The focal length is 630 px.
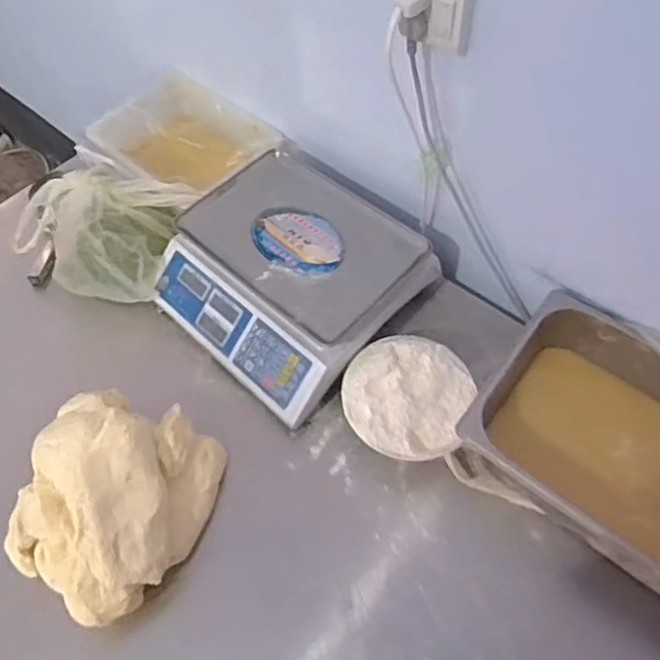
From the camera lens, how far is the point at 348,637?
773mm

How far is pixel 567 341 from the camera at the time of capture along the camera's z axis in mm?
903

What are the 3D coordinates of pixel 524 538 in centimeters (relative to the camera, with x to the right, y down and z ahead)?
(22.9, 23.8, 82.8)

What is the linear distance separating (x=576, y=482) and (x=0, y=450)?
0.784m

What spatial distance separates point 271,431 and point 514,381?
1.102ft

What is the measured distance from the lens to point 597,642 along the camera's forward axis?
2.603ft

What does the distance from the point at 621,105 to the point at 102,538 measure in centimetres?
71.8

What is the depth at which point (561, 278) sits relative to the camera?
35.83 inches

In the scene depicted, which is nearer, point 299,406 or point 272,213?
point 299,406

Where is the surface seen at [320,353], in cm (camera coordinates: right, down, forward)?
(-1.5, 2.5, 84.7)

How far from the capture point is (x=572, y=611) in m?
0.804

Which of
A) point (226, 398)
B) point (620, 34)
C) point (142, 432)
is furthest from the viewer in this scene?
point (226, 398)

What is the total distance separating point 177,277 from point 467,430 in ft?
1.556

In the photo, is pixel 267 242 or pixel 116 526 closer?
pixel 116 526

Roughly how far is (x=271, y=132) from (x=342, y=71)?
10.00 inches

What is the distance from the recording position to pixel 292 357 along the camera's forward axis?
870mm

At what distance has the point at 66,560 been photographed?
0.751 meters

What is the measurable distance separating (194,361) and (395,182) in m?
0.414

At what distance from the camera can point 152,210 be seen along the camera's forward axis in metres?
0.970

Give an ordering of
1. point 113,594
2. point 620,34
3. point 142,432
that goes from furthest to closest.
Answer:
point 142,432 → point 113,594 → point 620,34

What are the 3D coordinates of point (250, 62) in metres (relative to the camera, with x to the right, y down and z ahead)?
(-0.137, -0.458, 1.011)

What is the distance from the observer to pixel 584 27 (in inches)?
23.46

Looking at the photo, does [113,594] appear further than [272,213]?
No
